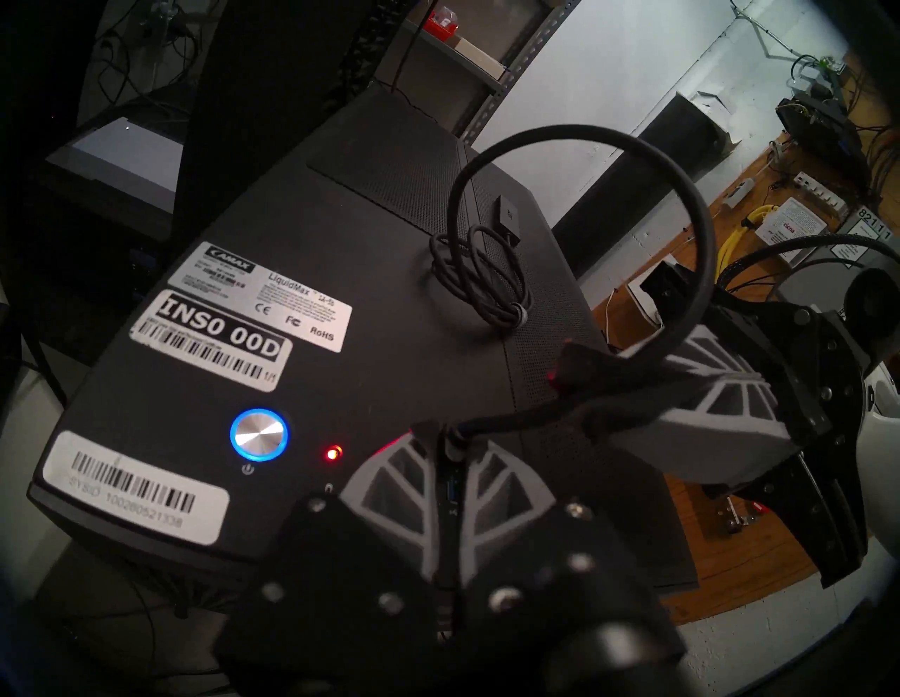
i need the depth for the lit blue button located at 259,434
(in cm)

about 10.2cm

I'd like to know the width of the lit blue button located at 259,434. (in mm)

about 18mm

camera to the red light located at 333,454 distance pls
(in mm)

about 113mm

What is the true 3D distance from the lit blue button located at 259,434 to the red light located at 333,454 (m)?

about 0.025m

